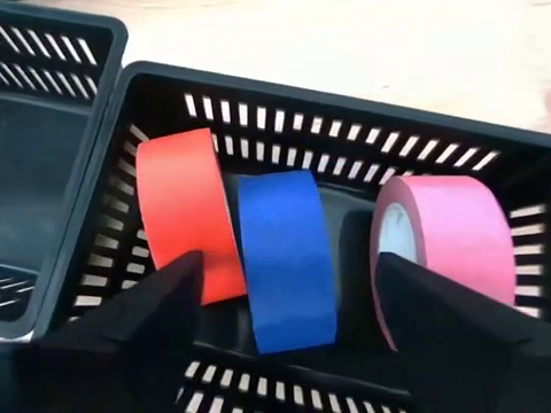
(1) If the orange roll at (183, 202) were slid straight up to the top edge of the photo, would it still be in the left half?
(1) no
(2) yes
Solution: 2
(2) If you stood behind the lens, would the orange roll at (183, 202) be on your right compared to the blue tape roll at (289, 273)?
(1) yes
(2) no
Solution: 2
